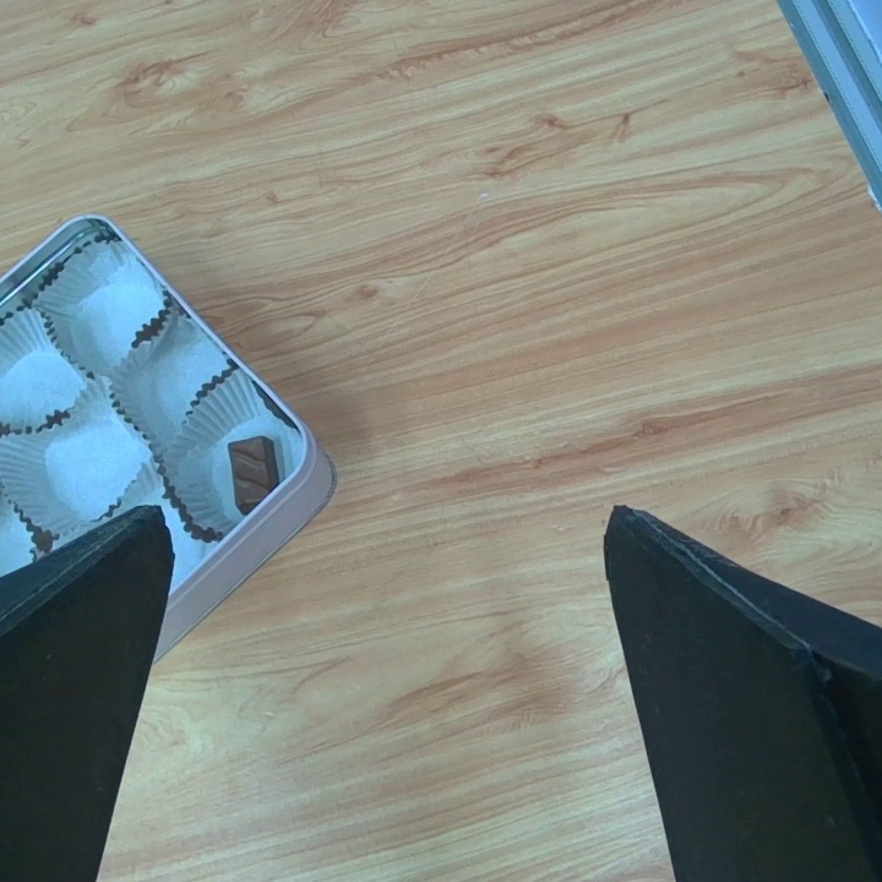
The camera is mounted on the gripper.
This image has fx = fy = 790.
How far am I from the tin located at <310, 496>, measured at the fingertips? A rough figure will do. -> 22cm
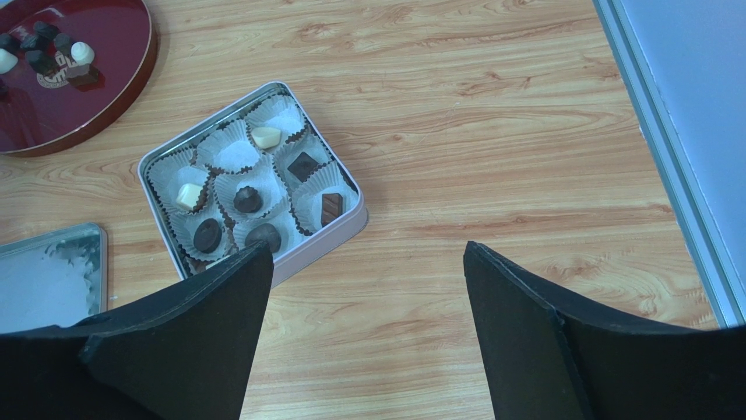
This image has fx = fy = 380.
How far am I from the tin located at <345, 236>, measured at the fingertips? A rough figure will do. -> 23cm
